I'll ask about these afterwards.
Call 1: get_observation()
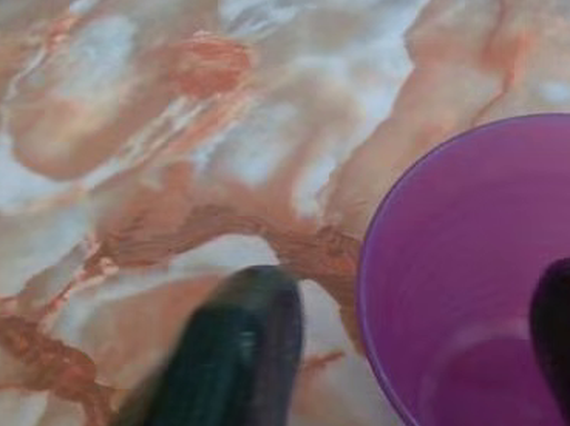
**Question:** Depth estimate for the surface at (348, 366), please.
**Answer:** about 185 mm

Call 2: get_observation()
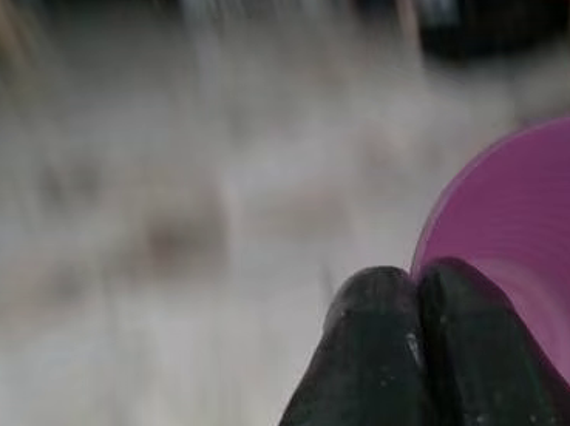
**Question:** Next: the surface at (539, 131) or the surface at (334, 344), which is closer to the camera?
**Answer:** the surface at (334, 344)

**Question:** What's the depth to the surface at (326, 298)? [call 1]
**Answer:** about 201 mm

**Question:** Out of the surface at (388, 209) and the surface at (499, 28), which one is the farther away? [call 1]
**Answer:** the surface at (499, 28)

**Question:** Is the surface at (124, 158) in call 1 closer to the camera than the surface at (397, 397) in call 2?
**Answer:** no

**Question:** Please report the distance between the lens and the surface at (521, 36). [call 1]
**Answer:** about 259 mm

